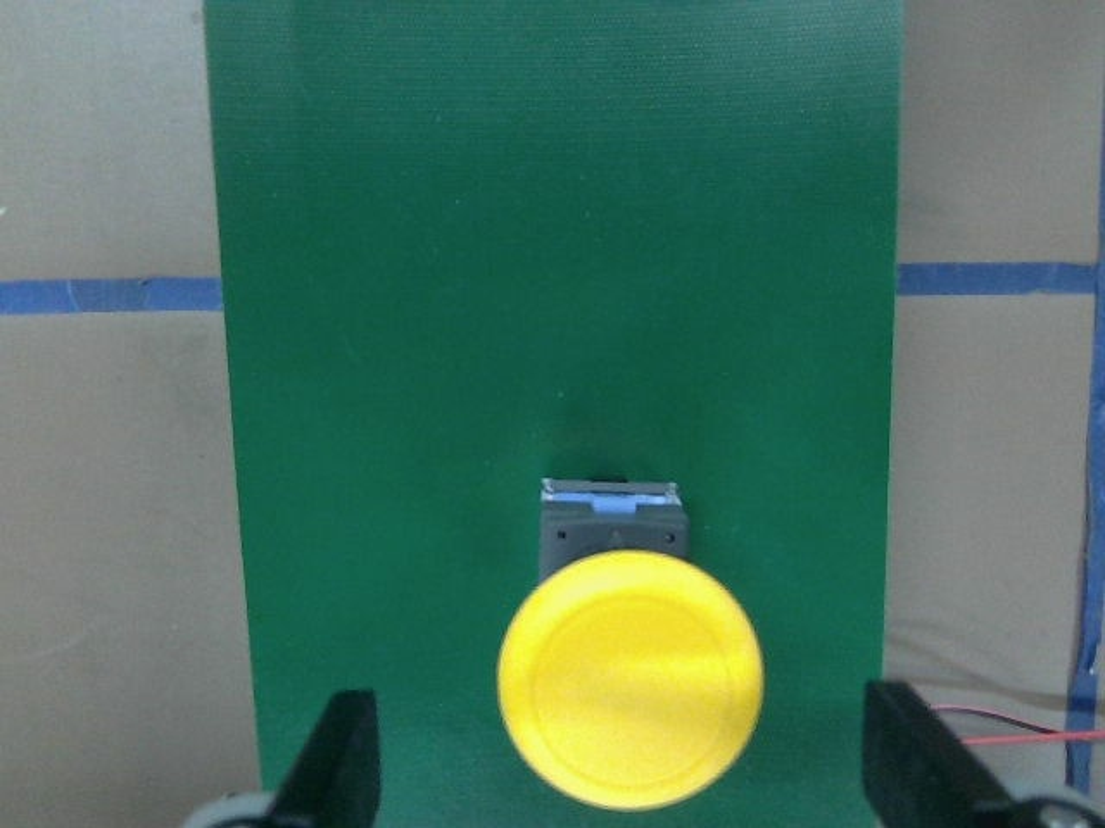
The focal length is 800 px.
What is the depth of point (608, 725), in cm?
14.4
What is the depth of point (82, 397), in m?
0.251
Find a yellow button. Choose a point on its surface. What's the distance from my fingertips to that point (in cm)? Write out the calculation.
Where the fingertips would meet: pixel (615, 702), depth: about 16.0 cm
Yellow button: pixel (631, 668), depth: about 14.3 cm
Forward = object depth - fingertip depth = 14.3 - 16.0 = -1.7 cm
Right of the fingertips: about 0.2 cm
Down from the fingertips: about -1.2 cm
Straight-line distance = sqrt(forward^2 + right^2 + down^2) = sqrt((-1.7)^2 + 0.2^2 + (-1.2)^2) = 2.1 cm
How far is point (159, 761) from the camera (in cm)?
26.7
